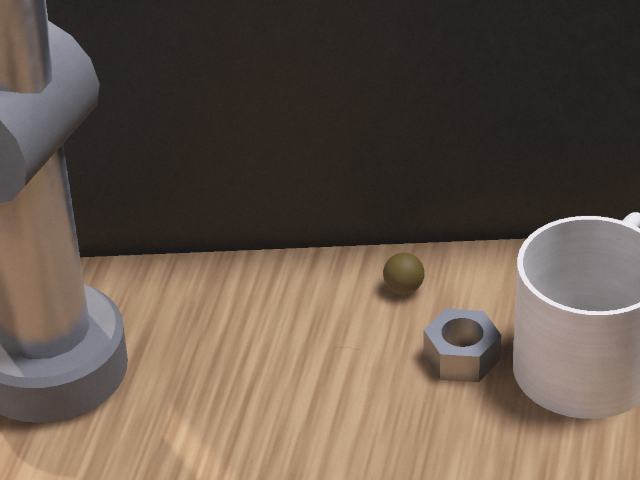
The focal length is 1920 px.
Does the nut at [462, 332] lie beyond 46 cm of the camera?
yes
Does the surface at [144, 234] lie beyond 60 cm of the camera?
yes
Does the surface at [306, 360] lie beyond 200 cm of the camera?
no
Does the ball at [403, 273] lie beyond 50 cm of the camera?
yes
